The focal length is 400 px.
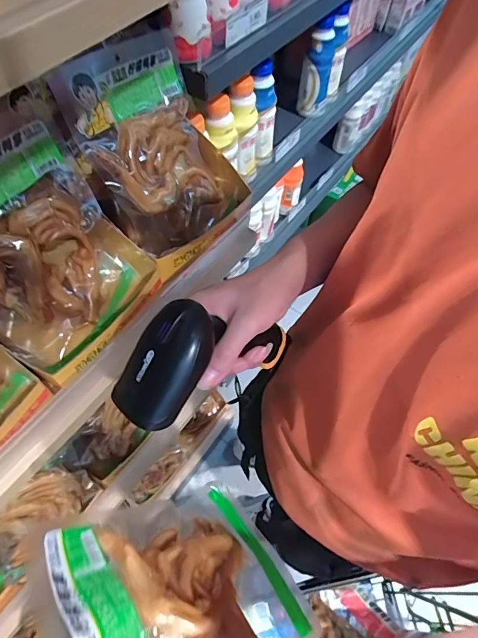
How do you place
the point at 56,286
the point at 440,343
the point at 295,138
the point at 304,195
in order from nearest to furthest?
1. the point at 440,343
2. the point at 56,286
3. the point at 295,138
4. the point at 304,195

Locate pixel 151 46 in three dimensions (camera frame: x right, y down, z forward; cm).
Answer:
(-10.2, -31.3, 46.5)

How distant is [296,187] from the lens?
3.751ft

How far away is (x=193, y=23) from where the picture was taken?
0.50 metres

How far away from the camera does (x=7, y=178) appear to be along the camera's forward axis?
1.294ft

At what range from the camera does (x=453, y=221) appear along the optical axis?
0.23m

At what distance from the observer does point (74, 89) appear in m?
0.41

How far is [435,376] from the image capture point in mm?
244

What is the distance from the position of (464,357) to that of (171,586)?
11.27 inches

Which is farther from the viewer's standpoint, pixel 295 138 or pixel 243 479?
pixel 243 479

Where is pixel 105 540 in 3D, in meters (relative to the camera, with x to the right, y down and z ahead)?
(-0.114, 0.189, 0.329)

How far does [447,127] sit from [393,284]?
0.10 metres

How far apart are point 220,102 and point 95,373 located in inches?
19.57

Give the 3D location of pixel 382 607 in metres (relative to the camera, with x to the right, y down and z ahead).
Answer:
(0.269, 0.546, 0.740)

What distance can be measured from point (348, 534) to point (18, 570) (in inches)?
21.15

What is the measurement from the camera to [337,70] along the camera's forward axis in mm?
964

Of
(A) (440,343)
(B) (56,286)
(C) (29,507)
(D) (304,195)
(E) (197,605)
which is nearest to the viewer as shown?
(A) (440,343)

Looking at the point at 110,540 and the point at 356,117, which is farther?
the point at 356,117

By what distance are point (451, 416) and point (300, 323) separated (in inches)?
9.15

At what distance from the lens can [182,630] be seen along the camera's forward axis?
0.957 feet

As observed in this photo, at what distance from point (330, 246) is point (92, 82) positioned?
298mm

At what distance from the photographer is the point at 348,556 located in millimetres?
397

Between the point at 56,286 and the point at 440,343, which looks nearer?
the point at 440,343
